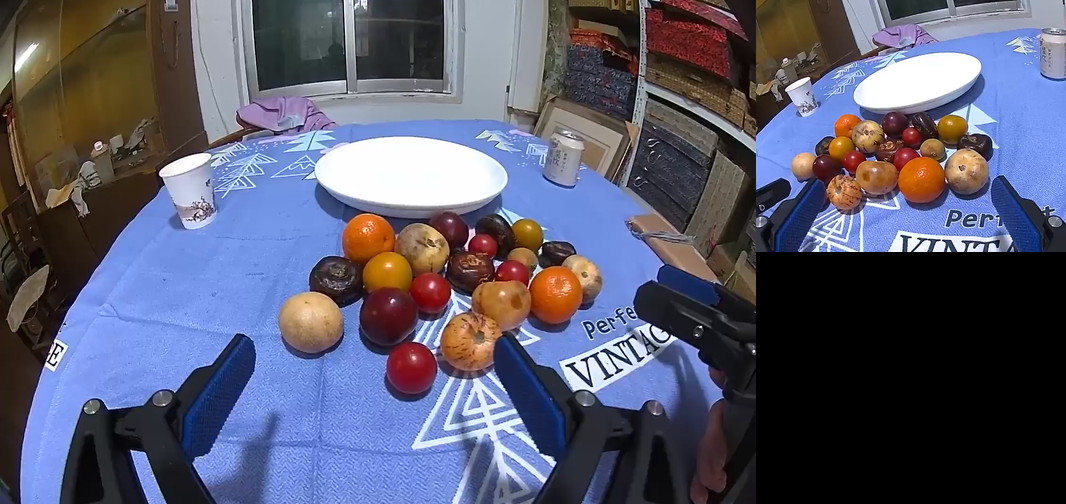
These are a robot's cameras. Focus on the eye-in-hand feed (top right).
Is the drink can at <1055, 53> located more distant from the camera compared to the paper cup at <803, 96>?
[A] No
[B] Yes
A
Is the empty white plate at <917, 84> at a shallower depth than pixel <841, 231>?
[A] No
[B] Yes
A
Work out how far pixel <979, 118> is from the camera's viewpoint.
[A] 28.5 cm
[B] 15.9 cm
A
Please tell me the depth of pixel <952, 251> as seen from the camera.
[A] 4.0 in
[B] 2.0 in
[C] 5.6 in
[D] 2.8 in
C
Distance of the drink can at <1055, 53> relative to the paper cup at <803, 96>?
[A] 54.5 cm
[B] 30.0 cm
A
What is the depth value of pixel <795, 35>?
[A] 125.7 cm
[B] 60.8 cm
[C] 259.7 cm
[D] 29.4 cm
A
